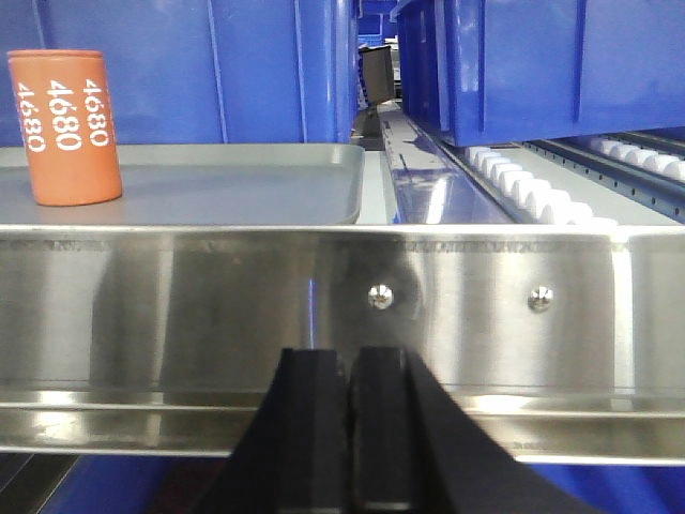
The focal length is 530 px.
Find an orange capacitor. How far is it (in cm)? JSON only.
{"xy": [63, 126], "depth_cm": 27.8}
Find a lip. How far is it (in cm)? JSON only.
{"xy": [194, 311], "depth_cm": 19.7}
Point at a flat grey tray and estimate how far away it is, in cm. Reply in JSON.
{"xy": [268, 183], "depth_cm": 36.0}
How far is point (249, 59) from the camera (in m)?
0.42
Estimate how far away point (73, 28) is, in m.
0.41
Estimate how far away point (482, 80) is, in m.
0.53
